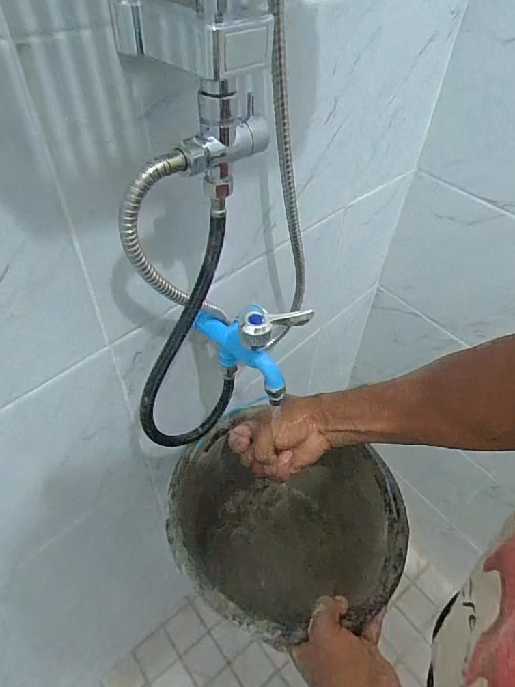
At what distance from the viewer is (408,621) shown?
3.213ft

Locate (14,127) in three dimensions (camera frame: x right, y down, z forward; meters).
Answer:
(-0.143, -0.127, 0.250)

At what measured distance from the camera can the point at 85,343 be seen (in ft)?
1.244

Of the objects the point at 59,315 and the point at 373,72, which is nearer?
the point at 59,315

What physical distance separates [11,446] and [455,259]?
2.142ft

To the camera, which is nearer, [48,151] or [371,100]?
[48,151]

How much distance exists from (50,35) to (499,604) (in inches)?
18.29

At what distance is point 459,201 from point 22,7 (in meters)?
0.578

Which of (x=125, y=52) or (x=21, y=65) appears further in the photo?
(x=125, y=52)

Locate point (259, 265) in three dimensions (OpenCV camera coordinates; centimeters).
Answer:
(0.3, -9.2, 50.1)

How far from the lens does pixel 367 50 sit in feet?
1.404

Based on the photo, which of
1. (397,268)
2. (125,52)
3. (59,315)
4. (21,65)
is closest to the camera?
(21,65)

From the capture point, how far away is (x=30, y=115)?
0.255 meters

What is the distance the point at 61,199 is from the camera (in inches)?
11.72

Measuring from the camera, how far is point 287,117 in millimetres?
388

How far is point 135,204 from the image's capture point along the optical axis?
0.277m

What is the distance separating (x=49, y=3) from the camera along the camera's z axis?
0.764 ft

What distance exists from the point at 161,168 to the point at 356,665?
412 millimetres

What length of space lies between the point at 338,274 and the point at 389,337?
23.0cm

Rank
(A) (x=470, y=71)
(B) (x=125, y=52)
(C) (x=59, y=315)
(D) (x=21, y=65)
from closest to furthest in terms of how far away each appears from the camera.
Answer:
(D) (x=21, y=65), (B) (x=125, y=52), (C) (x=59, y=315), (A) (x=470, y=71)

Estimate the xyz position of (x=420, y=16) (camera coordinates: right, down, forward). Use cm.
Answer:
(17.6, -35.3, 45.9)

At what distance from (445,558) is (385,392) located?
0.816 m

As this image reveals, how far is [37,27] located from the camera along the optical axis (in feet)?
0.763
